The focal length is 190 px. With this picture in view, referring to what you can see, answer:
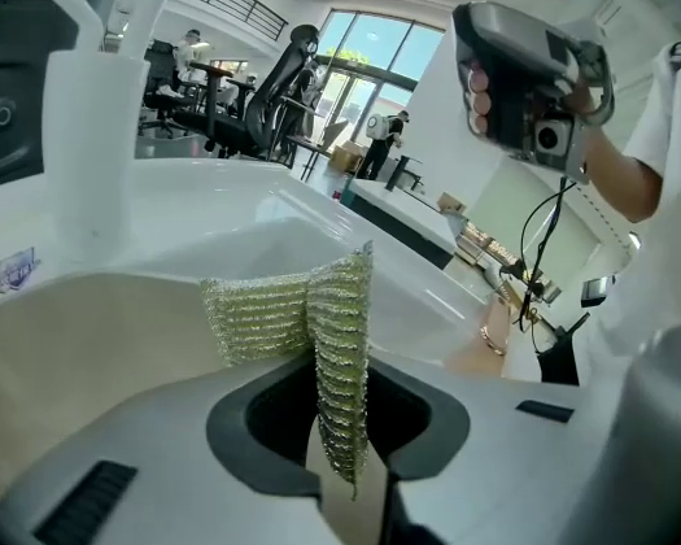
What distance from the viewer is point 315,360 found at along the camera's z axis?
0.306 ft

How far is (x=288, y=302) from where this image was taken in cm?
9.7

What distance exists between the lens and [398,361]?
8.8cm

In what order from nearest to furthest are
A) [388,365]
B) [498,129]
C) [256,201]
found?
1. [388,365]
2. [498,129]
3. [256,201]

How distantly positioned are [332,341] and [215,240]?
13.0cm

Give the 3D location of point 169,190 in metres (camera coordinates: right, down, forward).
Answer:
(-0.160, -0.074, 0.136)

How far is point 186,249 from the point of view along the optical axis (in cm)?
12.3

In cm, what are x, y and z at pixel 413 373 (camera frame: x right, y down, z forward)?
(3.1, 4.4, 7.8)

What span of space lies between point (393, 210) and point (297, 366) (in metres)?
0.567

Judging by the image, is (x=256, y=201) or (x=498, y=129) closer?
(x=498, y=129)

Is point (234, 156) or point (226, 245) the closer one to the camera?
point (226, 245)

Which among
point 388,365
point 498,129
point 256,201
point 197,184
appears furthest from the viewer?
point 256,201

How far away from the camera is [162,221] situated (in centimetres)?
12.1

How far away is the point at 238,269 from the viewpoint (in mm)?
166

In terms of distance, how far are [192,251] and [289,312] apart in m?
0.098

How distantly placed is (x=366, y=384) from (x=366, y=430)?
31mm

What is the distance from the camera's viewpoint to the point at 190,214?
0.142 metres

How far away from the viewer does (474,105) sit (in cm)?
10.0

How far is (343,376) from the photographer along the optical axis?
0.084 m

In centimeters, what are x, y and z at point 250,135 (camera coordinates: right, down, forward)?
(-48.2, -72.8, 84.4)

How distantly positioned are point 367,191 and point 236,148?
2.980 ft

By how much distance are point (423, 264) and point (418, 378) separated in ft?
0.613

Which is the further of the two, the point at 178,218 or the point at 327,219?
the point at 327,219
